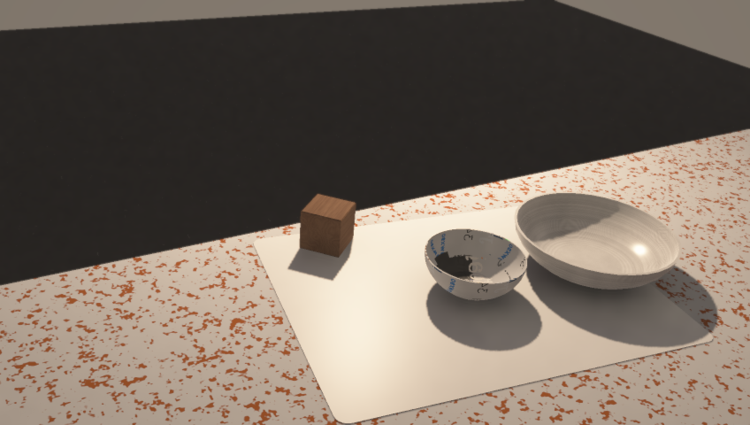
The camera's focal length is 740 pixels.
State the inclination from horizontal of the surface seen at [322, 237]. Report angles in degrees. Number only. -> 90
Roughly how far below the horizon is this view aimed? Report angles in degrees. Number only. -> 29
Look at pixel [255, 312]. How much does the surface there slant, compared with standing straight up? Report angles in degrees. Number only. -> 90
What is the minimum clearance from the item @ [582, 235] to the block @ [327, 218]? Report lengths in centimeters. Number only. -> 17.9
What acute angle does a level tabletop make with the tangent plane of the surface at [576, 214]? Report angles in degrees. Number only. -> 48
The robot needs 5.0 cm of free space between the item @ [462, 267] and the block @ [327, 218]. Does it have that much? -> yes
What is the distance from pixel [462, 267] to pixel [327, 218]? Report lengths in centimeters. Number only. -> 15.7
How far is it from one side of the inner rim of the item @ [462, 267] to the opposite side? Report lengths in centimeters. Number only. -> 10.4
